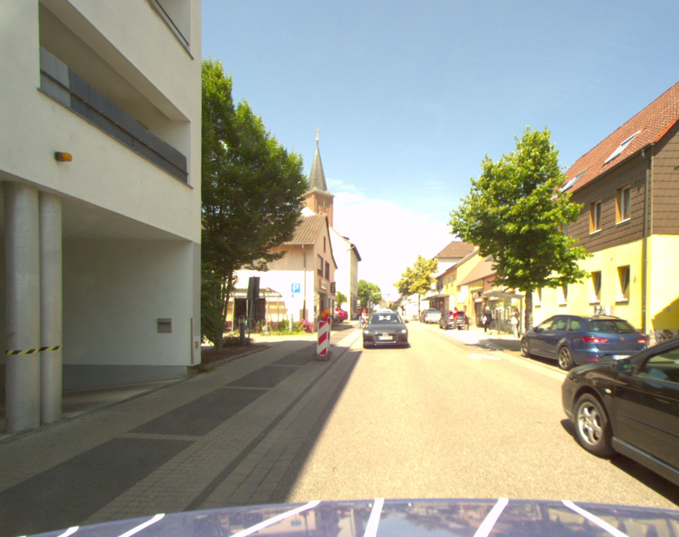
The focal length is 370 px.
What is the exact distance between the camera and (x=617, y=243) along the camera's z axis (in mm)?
13084

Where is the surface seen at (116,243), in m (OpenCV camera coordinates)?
(-4.42, -0.44, 8.10)

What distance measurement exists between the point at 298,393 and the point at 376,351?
7.21 m

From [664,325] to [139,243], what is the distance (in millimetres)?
15184

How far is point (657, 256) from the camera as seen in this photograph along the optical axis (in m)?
11.1

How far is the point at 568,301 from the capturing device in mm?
16432

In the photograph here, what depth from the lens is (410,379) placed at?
27.6 feet

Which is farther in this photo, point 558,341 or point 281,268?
point 281,268

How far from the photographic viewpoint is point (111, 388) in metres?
8.32

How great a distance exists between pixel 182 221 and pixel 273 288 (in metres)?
15.4

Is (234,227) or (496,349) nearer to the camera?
(234,227)

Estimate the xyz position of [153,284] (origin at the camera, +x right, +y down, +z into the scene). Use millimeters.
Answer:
(-3958, 400, 8478)

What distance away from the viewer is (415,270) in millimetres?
56783

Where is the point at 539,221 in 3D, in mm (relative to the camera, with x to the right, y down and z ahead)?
(6677, -1548, 11768)

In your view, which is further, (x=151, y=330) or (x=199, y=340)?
(x=199, y=340)

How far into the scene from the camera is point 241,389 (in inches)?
294

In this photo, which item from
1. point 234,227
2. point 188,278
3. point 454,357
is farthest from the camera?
point 454,357

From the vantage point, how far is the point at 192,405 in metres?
6.32

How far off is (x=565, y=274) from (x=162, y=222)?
1172 cm

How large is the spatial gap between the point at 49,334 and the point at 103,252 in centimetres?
396

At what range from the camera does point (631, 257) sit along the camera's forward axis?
40.1ft

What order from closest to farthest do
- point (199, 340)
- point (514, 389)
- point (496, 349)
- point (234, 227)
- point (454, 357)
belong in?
1. point (514, 389)
2. point (199, 340)
3. point (234, 227)
4. point (454, 357)
5. point (496, 349)

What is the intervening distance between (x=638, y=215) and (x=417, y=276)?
4294 centimetres
